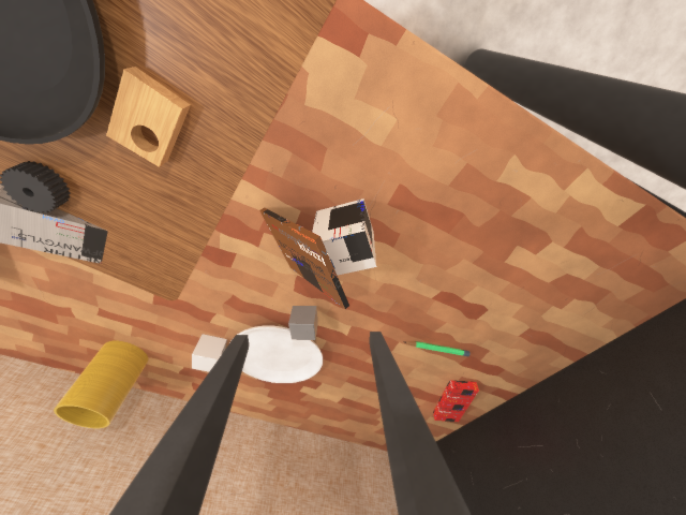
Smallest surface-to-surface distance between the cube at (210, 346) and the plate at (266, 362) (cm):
0.7
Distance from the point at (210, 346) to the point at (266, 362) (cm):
9.6
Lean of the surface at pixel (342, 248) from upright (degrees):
90
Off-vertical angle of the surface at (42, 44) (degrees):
90
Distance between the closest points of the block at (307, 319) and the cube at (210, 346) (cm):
12.2
